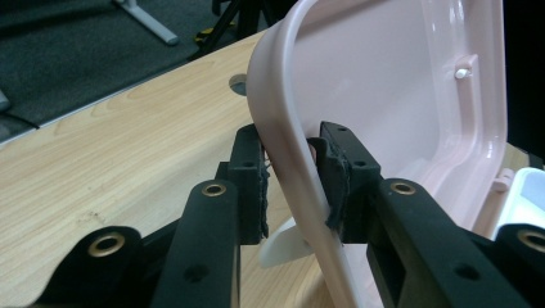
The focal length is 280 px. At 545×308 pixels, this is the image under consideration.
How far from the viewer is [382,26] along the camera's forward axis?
18.8cm

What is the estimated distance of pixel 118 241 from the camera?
61mm

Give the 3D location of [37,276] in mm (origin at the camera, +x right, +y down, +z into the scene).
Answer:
(-186, 98, 220)

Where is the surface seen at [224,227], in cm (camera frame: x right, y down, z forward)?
(-1.0, 1.7, 6.2)

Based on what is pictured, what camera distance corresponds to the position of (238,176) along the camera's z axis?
83mm

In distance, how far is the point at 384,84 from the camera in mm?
194

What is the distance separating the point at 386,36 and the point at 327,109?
3.14 inches

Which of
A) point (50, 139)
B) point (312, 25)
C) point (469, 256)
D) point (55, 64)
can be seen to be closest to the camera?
point (469, 256)

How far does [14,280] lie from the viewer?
0.707 feet

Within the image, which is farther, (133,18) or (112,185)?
(133,18)

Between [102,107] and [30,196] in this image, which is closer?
[30,196]

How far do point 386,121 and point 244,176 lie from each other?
149 millimetres

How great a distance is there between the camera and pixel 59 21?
1381mm

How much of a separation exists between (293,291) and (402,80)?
20.3cm

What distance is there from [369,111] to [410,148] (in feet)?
0.197

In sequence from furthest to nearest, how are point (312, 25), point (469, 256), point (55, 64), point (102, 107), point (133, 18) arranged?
point (133, 18) > point (55, 64) > point (102, 107) > point (312, 25) > point (469, 256)

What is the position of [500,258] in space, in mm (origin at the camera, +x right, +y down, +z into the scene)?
(51, 23, 61)

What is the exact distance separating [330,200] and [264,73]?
0.158ft

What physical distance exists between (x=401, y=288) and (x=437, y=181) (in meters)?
0.191

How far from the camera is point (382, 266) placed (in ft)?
0.240

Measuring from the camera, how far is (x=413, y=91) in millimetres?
216

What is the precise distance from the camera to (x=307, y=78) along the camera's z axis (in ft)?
0.478

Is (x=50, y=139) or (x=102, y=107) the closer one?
(x=50, y=139)
